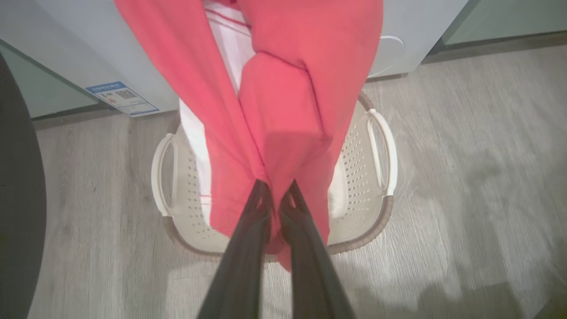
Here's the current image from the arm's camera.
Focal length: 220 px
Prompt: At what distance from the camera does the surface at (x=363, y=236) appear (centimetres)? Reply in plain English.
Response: The estimated depth of the surface at (x=363, y=236) from the camera is 26 cm.

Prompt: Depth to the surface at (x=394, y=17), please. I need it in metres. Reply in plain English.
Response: The surface at (x=394, y=17) sits 0.30 m from the camera.

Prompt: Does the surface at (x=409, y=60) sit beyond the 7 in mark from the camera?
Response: yes

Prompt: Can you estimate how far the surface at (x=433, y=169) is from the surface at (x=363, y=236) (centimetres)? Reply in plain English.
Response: The surface at (x=363, y=236) and the surface at (x=433, y=169) are 28 cm apart.

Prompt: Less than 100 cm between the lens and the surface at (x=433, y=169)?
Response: yes

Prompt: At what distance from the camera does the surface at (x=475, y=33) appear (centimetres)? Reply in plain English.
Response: The camera is separated from the surface at (x=475, y=33) by 36 cm.

